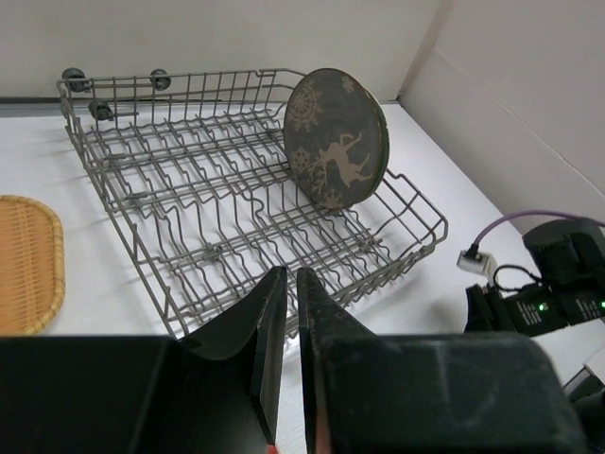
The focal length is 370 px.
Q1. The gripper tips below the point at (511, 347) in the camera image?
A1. No.

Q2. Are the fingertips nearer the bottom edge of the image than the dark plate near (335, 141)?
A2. Yes.

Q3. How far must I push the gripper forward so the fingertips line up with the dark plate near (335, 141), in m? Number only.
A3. 0.384

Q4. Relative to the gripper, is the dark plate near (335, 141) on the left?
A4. No.

